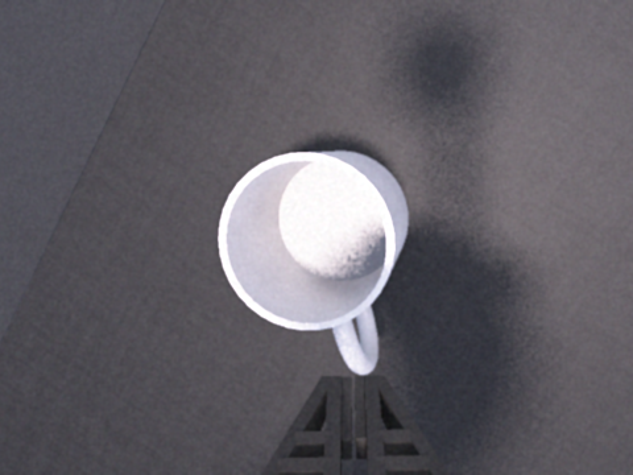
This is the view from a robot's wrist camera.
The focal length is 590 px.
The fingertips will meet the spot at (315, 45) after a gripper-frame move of 18 mm to the left, 42 mm up and 235 mm forward.
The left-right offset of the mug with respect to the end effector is 20 mm to the left.
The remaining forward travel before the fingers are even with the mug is 194 mm.
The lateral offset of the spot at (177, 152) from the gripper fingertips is 104 mm to the left.
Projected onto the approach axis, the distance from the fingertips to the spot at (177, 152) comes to 229 mm.
